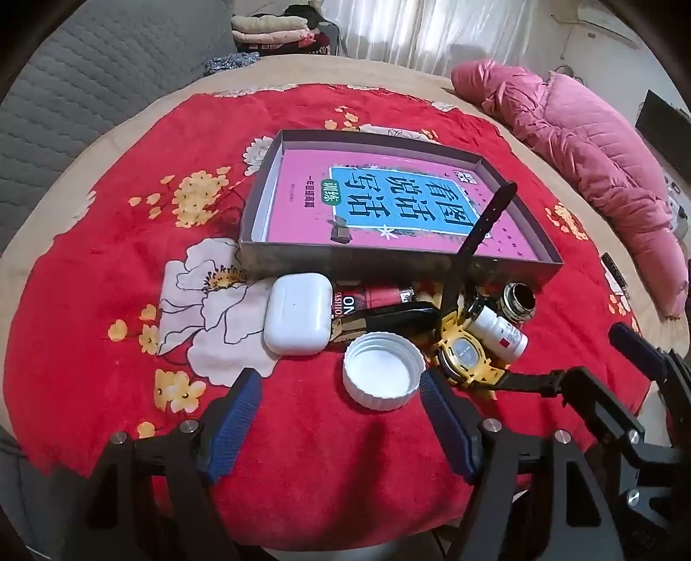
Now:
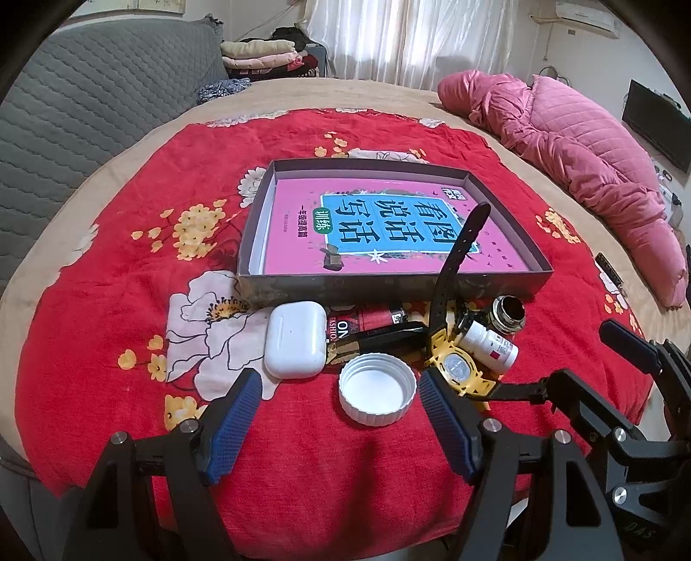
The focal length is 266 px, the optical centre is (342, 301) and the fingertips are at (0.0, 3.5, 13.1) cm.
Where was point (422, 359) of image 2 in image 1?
[430, 342]
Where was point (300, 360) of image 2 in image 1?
[302, 335]
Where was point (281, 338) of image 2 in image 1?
[283, 311]
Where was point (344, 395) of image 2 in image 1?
[349, 375]
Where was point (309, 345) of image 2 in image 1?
[312, 321]
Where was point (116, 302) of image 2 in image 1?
[109, 270]
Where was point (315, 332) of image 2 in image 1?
[320, 306]
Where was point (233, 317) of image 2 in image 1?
[232, 287]
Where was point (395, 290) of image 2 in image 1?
[404, 267]
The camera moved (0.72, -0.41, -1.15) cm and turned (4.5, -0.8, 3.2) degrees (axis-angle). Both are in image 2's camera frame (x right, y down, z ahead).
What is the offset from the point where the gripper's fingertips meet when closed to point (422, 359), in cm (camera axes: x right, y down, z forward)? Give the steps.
Same point in image 1: (430, 342)
Lens distortion: small
Without the rotation = (430, 342) rotated by (-4.5, 0.8, -3.2) degrees = (438, 359)
Parallax in x = 438 - 422 = 16 px
Pixels from centre = 438 - 342 = 96 px
Depth = (focal length * move right - pixels from centre * move ahead) / parallax = (266 * 0.72 - 96 * (-1.15)) / 16 = (191.52 - (-110.4)) / 16 = 301.92 / 16 = 18.9 cm
Right of the camera ≈ 5.9 cm
Down from the camera ≈ 4.3 cm
From the fingertips = (right, down, depth) - fingertips = (5.9, 4.3, 18.9) - (0.0, 3.5, 13.1) = (5.9, 0.8, 5.8) cm
Is that point where the fingertips would close? no
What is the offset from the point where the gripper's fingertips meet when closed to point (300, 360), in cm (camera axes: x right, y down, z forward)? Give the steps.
Same point in image 1: (302, 335)
Lens distortion: small
Without the rotation = (302, 335) rotated by (-4.5, 0.8, -3.2) degrees = (308, 359)
Parallax in x = 308 - 300 = 8 px, too small to triangulate
Depth ≈ 17.2 cm
Right of the camera = (x - centre x) * depth / focal length = (300 - 342) * 17.2 / 266 = -2.7 cm
Down from the camera = (y - centre y) * depth / focal length = (360 - 301) * 17.2 / 266 = 3.8 cm
From the fingertips = (right, down, depth) - fingertips = (-2.7, 3.8, 17.2) - (0.0, 3.5, 13.1) = (-2.7, 0.3, 4.1) cm
Is that point where the fingertips would close? no
